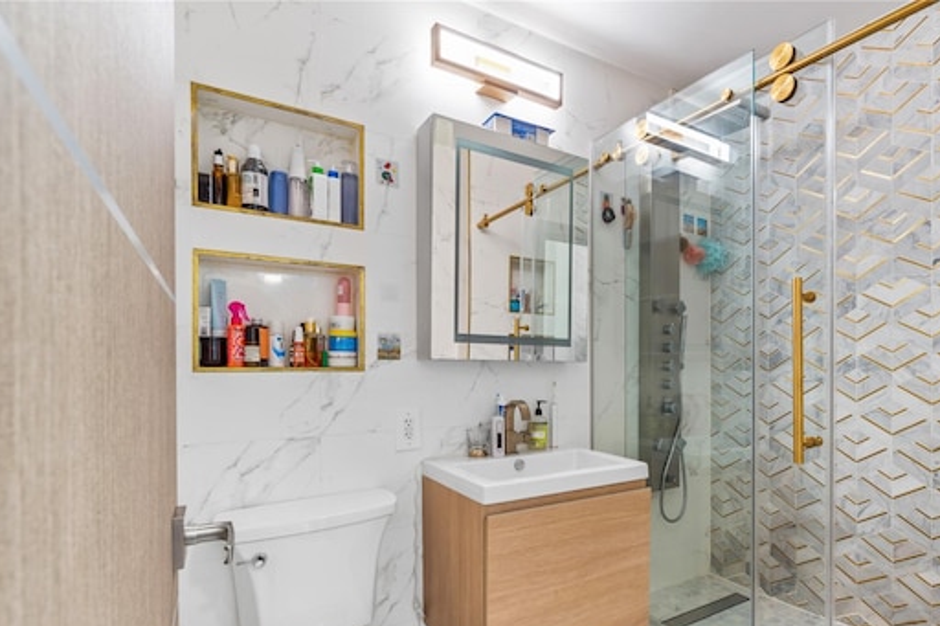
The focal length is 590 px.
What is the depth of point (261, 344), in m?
1.694
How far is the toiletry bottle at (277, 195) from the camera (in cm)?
172.2
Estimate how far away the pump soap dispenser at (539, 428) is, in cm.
222.4
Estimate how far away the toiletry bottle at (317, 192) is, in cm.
177.5
